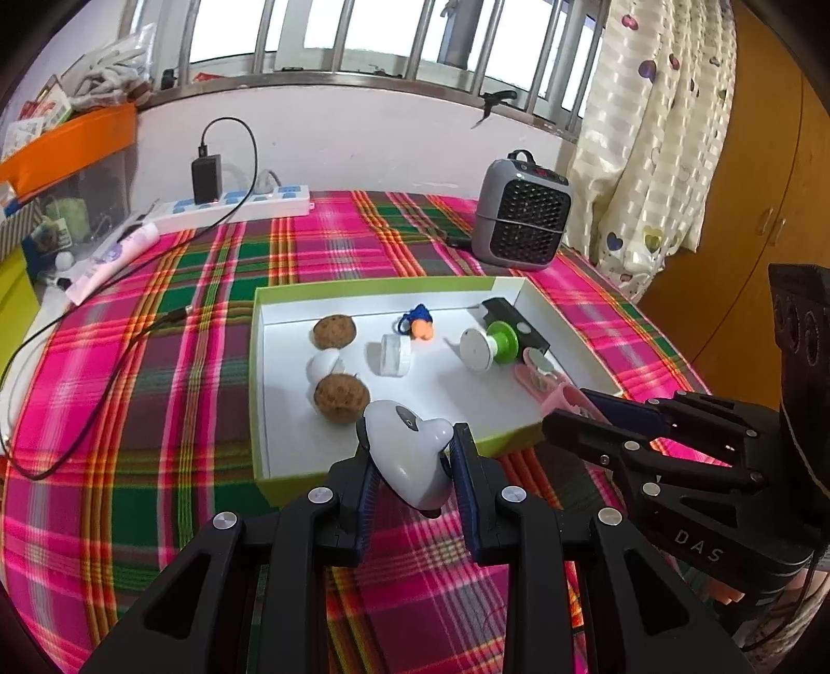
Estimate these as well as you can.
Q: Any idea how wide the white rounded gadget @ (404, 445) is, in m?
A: approx. 0.029 m
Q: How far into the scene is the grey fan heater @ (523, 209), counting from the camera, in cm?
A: approx. 31.2 cm
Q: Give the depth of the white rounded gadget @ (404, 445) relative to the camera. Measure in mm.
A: approx. 97 mm
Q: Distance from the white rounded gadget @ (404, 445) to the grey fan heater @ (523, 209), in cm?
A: approx. 31.0 cm
